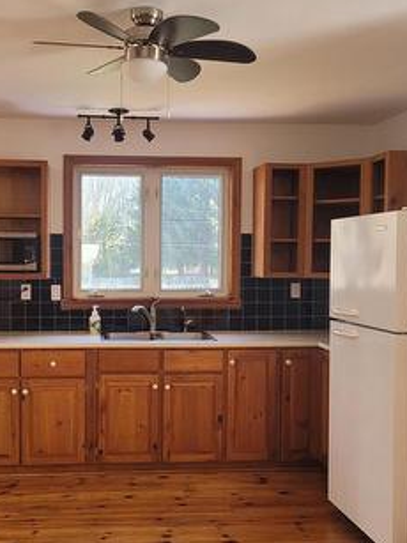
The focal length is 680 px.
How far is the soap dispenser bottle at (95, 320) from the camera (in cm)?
490.8
